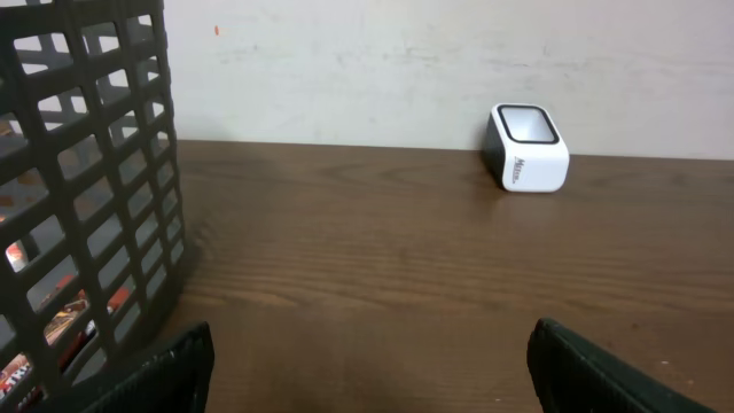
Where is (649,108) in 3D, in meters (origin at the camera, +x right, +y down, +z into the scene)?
(0.435, -0.154, 0.575)

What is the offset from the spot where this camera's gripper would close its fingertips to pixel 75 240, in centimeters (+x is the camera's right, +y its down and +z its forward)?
(-12.9, -1.9, 6.6)

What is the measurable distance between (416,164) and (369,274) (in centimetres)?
25.0

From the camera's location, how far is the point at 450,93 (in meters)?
0.562

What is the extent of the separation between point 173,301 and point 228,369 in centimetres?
8.4

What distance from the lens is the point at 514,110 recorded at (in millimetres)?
523

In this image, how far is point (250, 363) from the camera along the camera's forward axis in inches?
10.58

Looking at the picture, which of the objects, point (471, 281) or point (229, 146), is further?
point (229, 146)

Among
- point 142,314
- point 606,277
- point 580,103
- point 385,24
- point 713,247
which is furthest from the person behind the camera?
point 580,103

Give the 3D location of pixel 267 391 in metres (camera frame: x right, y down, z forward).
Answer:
(-0.070, 0.125, 0.251)

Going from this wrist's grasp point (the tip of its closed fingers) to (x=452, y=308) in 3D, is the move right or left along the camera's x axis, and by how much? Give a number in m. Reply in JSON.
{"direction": "right", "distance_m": 0.072}

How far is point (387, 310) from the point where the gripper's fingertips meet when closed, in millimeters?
229

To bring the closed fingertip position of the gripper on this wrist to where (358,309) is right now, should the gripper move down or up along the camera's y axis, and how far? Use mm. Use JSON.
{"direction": "down", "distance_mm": 53}

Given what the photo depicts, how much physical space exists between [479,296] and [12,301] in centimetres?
30.9

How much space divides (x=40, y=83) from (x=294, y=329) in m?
0.223

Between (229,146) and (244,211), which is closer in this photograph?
(244,211)

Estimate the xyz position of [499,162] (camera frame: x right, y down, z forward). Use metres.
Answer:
(0.174, -0.061, 0.504)

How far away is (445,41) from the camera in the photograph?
525mm

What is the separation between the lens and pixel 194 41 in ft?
1.716

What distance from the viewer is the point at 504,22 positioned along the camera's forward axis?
0.511 metres

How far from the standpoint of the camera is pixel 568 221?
1.454 ft

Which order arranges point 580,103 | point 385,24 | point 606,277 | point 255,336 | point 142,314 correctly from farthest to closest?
1. point 580,103
2. point 385,24
3. point 606,277
4. point 255,336
5. point 142,314

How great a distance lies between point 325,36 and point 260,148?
0.193m

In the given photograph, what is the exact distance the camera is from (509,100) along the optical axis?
1.863 feet

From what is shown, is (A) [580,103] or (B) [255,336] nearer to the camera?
(B) [255,336]

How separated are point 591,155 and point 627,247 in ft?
0.856

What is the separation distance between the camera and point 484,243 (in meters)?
0.402
